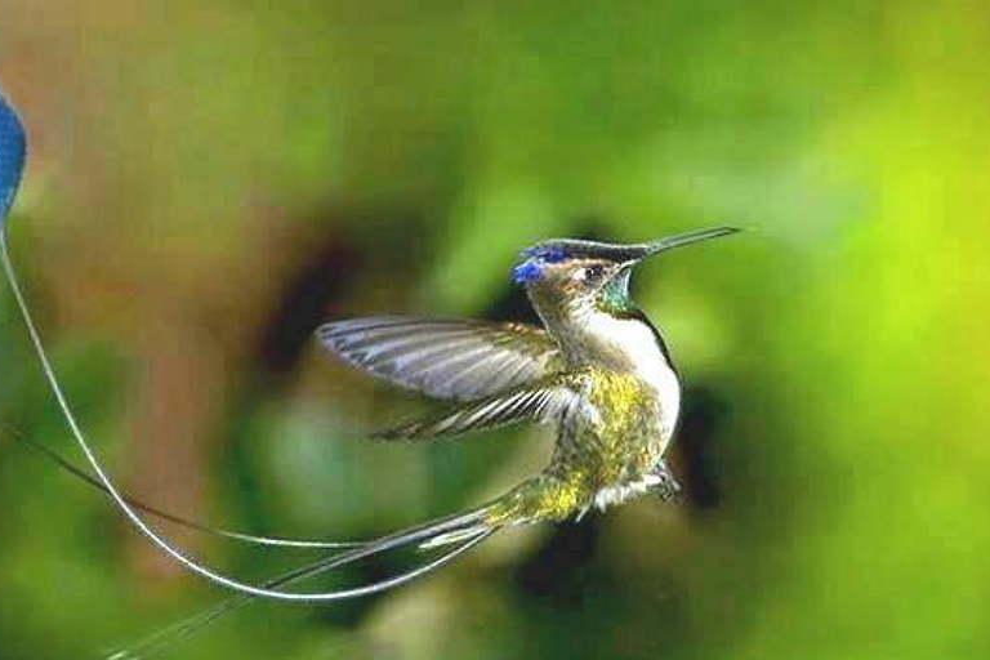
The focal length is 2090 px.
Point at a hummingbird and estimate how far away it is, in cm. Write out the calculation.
Position in the image: (545, 378)
Endpoints: (316, 334), (681, 386)
Apparent size = sqrt((681 - 316)**2 + (386 - 334)**2) = 369 px
True size ~ 5.3 cm
Distance from the camera = focal length * true size / apparent size = 2090 * 5.3 / 369 = 30.0 cm
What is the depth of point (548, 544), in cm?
30.8
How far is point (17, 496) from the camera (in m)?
0.311
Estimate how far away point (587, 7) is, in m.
0.304
